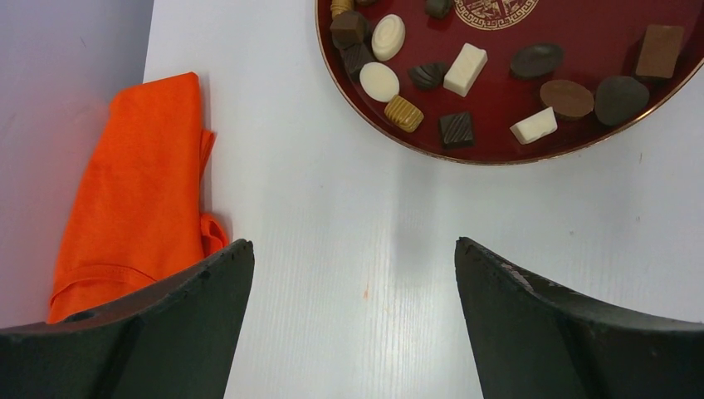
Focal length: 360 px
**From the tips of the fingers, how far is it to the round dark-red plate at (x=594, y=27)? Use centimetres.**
roughly 26.4 centimetres

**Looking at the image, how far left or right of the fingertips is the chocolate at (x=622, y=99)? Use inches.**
Looks like 7.2 inches to the right.

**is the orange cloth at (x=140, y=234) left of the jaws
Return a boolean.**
true

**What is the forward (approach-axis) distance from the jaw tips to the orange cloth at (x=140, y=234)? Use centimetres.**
About 12.1 centimetres.

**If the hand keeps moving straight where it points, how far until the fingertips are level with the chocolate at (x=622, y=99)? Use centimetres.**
About 12.6 centimetres along the axis.

